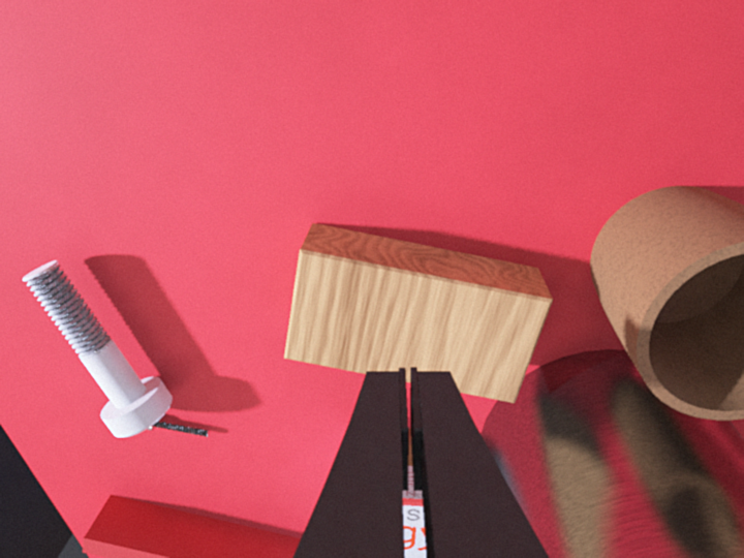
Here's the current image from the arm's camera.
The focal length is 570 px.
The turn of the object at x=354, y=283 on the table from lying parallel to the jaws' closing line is 12 degrees.
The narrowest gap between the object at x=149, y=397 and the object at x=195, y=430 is 0.5 cm.
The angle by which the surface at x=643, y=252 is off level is 89 degrees.
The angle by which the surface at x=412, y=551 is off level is 0 degrees.
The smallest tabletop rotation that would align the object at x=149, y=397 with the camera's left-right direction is 67 degrees.
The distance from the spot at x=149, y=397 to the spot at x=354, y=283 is 8.9 cm.
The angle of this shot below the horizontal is 64 degrees.
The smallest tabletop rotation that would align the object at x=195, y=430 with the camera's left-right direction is 11 degrees.
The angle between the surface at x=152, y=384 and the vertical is 0 degrees.
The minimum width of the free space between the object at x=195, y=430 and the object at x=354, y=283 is 6.0 cm.
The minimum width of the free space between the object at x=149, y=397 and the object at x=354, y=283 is 5.4 cm.
